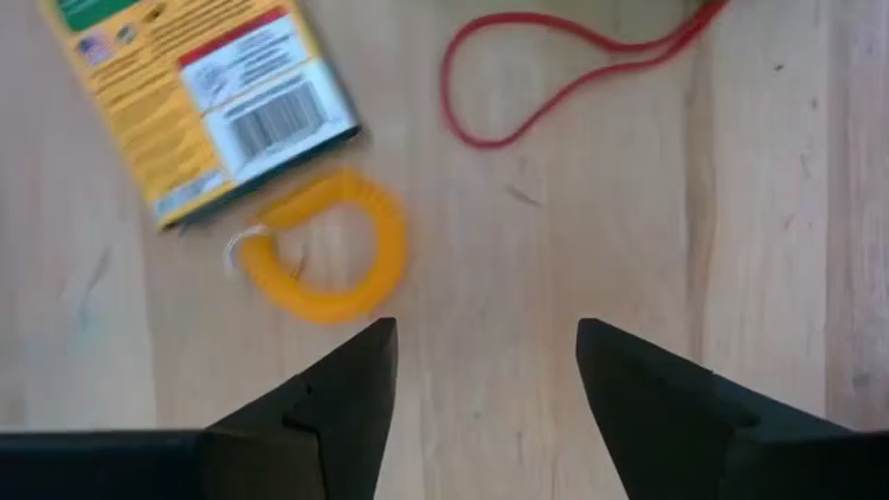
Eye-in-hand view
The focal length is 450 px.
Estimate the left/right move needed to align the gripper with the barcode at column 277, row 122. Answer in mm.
63 millimeters to the left
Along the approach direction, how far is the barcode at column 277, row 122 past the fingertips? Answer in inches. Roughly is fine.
2 inches
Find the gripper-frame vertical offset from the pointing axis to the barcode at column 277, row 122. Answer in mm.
47 millimeters up
